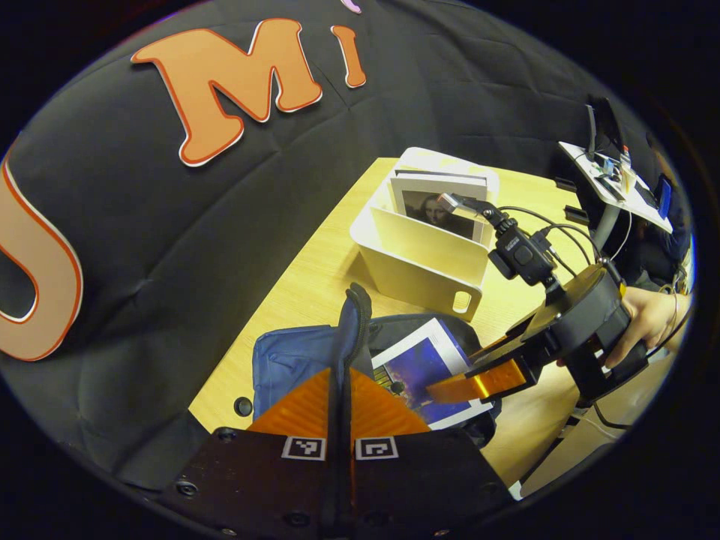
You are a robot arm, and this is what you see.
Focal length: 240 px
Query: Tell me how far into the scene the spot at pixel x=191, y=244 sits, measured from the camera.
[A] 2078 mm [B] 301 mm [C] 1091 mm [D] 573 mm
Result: [B] 301 mm
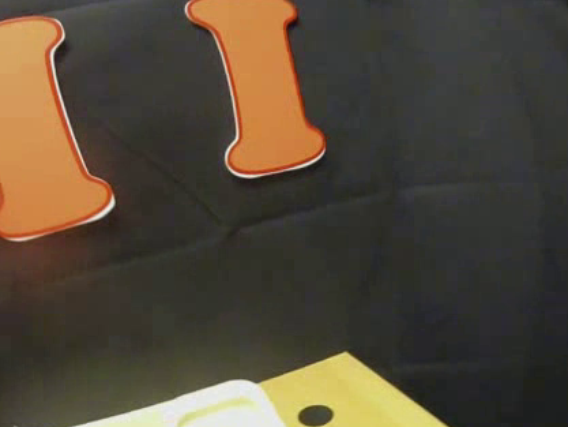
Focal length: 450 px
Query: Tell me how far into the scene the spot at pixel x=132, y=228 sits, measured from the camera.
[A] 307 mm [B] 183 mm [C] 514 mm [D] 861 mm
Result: [C] 514 mm
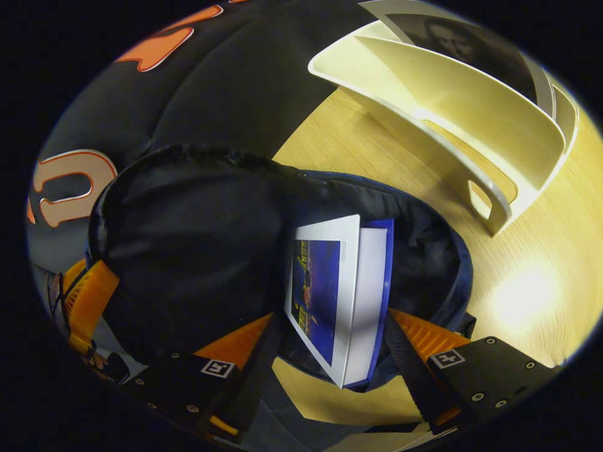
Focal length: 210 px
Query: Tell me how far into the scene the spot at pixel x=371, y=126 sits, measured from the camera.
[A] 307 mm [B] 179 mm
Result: [A] 307 mm
